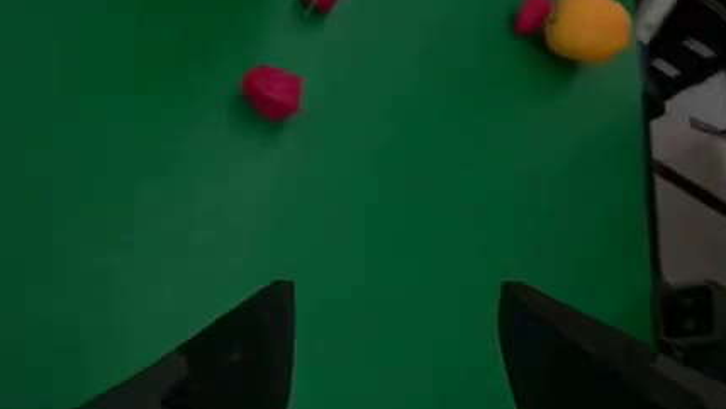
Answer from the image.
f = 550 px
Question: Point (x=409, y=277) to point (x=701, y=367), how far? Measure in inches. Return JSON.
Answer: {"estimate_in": 10}

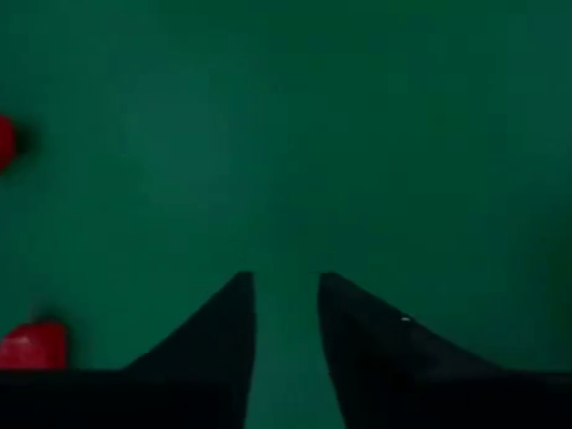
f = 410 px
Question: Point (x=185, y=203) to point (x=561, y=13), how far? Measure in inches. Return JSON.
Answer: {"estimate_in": 7}

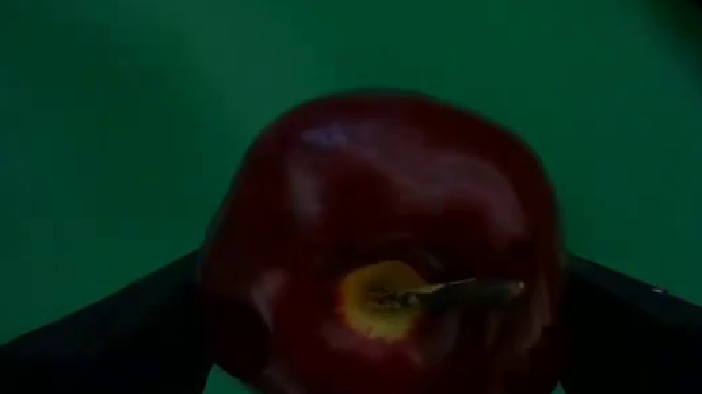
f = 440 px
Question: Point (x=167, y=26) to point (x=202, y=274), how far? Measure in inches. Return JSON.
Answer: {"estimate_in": 4}

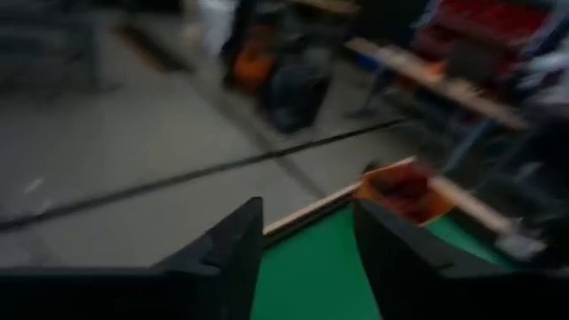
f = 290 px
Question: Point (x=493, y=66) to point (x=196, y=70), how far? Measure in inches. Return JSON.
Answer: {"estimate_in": 122}

